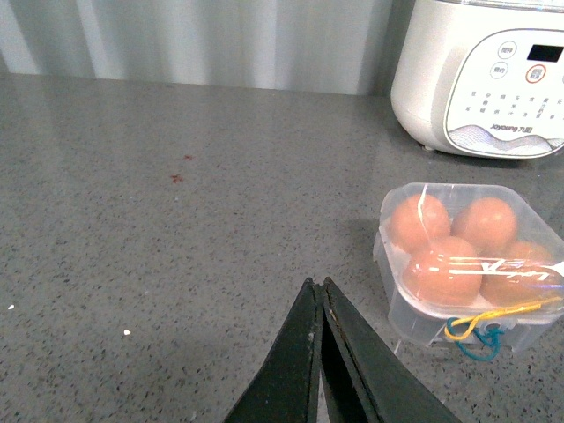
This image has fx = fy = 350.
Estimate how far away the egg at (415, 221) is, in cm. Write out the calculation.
Physical size: about 4.1 cm
Edges: (390, 234), (445, 208)
Size in pixels = sqrt((445 - 390)^2 + (234 - 208)^2) = 61 px
Depth = focal length * physical size / size in pixels = 350 * 4.1 / 61 = 23.5 cm
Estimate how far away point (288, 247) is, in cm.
28.5
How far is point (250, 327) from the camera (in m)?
0.218
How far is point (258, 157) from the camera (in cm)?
42.0
